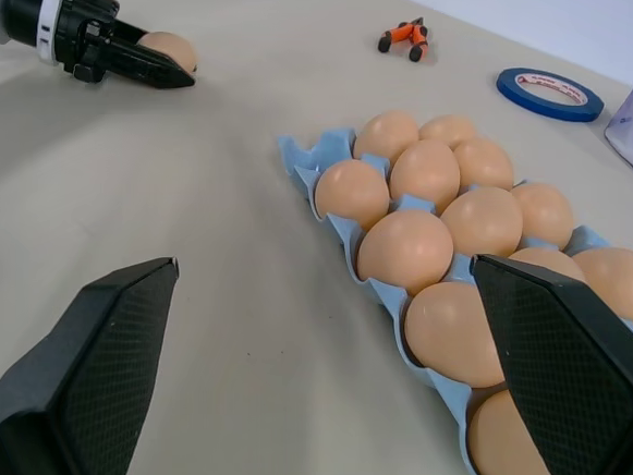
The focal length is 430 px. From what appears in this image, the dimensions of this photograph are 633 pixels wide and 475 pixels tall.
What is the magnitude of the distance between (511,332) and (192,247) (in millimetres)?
187

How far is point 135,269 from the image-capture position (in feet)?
0.279

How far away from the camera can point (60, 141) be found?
0.960 feet

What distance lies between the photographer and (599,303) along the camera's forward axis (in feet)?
0.234

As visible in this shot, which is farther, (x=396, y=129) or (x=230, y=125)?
(x=230, y=125)

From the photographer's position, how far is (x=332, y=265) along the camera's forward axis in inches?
9.72

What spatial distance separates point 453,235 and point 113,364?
0.620 ft

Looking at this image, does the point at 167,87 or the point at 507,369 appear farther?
the point at 167,87

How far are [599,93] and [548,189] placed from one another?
15.53 inches

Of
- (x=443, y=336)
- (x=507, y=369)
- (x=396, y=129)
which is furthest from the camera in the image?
(x=396, y=129)

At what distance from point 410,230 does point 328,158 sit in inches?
4.03

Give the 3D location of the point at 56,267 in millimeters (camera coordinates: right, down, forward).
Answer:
(-133, 15, 214)

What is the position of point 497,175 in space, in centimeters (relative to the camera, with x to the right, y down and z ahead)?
(11.2, -3.8, 26.6)

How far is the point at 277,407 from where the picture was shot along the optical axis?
0.178m

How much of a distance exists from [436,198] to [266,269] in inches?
4.17

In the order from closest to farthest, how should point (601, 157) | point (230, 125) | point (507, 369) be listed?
point (507, 369) < point (230, 125) < point (601, 157)

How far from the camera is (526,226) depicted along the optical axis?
233 mm

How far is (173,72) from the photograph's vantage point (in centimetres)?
35.2

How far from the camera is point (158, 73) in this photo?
34.6 centimetres

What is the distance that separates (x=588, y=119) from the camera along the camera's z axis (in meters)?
0.462

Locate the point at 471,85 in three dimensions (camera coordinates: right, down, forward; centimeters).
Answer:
(17.6, -17.4, 48.8)

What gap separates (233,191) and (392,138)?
4.29 inches

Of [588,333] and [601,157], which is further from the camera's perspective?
[601,157]
